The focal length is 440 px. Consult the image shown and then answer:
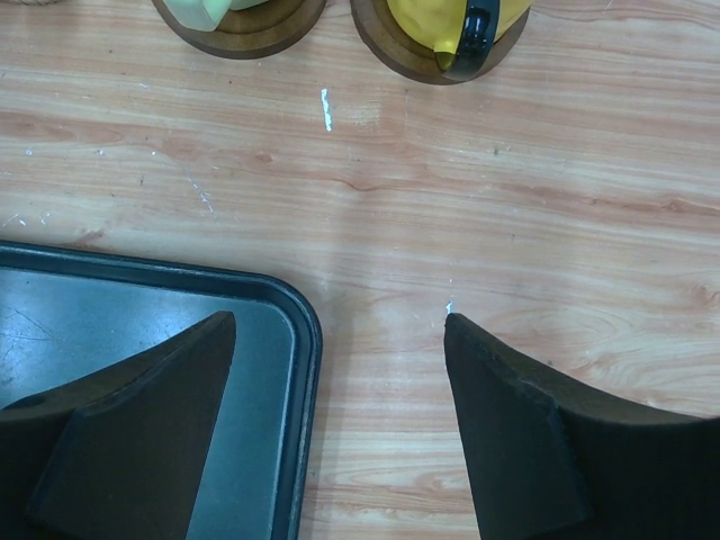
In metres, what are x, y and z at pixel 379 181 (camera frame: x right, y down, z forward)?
(0.014, -0.051, 0.264)

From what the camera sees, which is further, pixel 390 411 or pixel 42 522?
pixel 390 411

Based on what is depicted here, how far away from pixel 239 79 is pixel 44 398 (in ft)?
0.743

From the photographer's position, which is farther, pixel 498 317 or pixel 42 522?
pixel 498 317

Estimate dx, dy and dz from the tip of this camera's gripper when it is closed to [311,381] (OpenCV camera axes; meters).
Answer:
(-0.018, 0.042, 0.085)

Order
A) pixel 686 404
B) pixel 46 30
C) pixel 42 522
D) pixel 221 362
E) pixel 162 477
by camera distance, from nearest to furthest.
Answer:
pixel 42 522
pixel 162 477
pixel 221 362
pixel 46 30
pixel 686 404

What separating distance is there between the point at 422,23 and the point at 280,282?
0.523 ft

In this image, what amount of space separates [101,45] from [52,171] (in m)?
0.079

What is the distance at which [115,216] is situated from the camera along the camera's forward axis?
9.83 inches

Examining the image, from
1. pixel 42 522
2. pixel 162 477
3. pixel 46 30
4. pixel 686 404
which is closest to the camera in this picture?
pixel 42 522

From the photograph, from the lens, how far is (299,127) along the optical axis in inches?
10.26

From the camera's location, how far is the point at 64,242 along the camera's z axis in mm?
247

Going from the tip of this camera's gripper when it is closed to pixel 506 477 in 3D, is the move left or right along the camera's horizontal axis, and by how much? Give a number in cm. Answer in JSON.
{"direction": "right", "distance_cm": 3.7}

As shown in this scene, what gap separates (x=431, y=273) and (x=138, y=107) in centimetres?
19.8

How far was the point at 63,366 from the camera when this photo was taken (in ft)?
0.798

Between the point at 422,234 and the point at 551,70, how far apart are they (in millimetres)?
135

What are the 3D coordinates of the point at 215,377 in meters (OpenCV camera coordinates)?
(-0.042, 0.033, 0.129)

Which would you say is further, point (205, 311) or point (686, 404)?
point (686, 404)

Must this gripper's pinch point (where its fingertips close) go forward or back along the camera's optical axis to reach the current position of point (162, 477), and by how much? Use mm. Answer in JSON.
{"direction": "back", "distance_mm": 54}

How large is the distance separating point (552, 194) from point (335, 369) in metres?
0.172

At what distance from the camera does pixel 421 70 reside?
25.9 centimetres

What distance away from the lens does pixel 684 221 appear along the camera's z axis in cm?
28.0

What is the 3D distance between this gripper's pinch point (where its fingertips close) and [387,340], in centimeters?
11.7

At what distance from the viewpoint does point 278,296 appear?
0.242m

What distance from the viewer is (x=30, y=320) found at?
0.795 feet

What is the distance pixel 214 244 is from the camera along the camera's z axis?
25.4 cm

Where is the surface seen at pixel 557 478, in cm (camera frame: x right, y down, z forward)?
(3.1, 3.3, 6.7)
